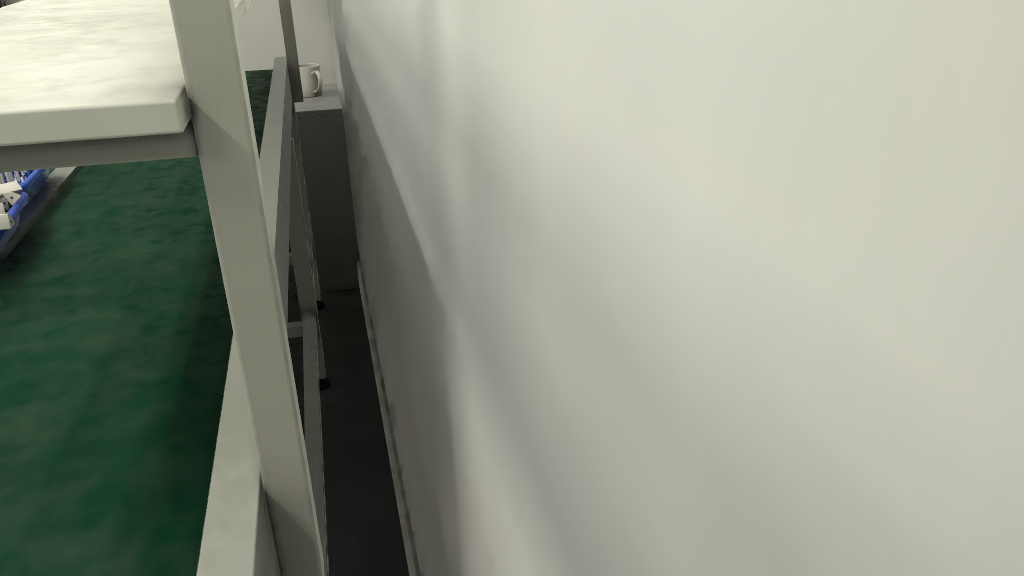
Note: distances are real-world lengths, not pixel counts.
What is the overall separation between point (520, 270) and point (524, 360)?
4.1cm

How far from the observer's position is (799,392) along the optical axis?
13.3cm

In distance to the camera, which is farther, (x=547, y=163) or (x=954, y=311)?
(x=547, y=163)

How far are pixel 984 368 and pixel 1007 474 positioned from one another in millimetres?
12

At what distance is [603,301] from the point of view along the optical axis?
228 mm

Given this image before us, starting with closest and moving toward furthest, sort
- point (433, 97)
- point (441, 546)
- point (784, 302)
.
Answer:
point (784, 302) < point (433, 97) < point (441, 546)

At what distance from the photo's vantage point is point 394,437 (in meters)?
1.710

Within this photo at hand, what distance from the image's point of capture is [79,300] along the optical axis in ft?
2.874

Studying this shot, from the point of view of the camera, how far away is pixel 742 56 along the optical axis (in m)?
0.138

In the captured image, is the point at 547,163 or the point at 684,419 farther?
the point at 547,163

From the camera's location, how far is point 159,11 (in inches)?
31.65

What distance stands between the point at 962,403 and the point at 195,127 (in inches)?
16.61

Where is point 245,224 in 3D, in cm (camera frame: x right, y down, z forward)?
(-15.7, -3.7, 46.4)

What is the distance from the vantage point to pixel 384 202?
1106 mm

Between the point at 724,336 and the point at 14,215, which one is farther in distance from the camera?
the point at 14,215

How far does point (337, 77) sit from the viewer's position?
105.45 inches

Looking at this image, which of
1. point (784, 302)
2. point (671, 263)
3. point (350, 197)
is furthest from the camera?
point (350, 197)

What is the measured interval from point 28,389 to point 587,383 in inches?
25.65

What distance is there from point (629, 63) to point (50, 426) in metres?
0.648

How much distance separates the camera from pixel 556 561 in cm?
32.7

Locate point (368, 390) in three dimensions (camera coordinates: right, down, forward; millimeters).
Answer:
(-376, 269, 2066)

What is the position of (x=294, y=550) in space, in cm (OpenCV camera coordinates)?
(-15.7, 19.0, 57.0)

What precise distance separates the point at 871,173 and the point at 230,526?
19.19 inches
